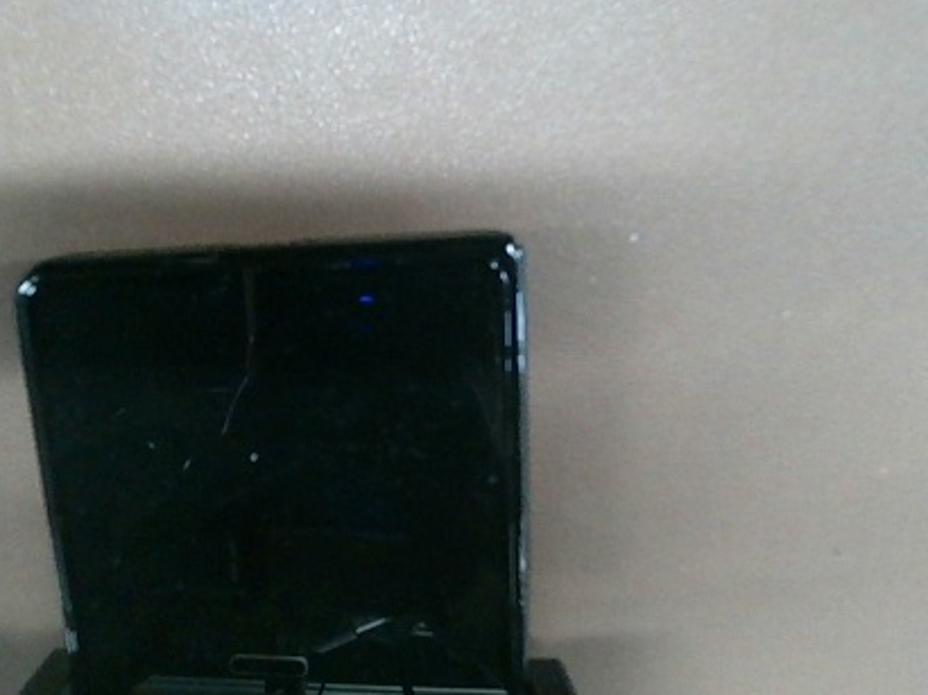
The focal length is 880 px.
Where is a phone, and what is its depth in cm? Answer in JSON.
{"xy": [279, 428], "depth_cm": 12.2}
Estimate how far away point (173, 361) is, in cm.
12.1
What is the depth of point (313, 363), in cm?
12.0
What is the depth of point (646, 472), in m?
0.15
